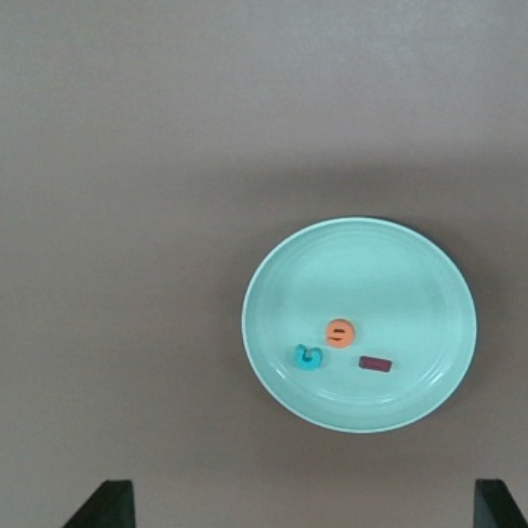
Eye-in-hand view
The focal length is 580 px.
hand lateral shift for the green plate at pixel (365, 272) ... Right 29 millimeters
axial distance tip to the green plate at pixel (365, 272) ... 328 millimeters
the green plate at pixel (365, 272) vertical displacement from gripper boresight, wrist camera ... Up 36 millimeters
